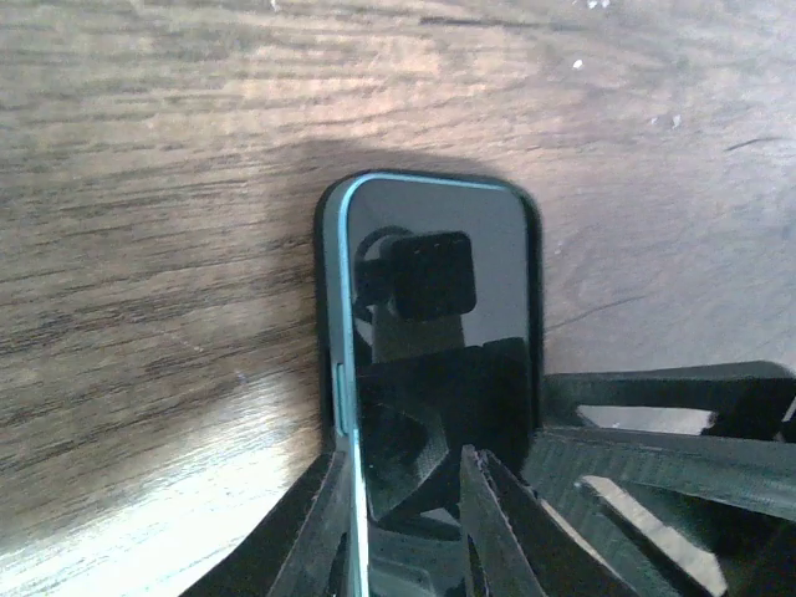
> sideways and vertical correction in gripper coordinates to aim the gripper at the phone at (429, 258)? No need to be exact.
Right by 1 cm, then up by 3 cm.
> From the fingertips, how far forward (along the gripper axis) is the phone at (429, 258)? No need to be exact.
Approx. 5 cm.
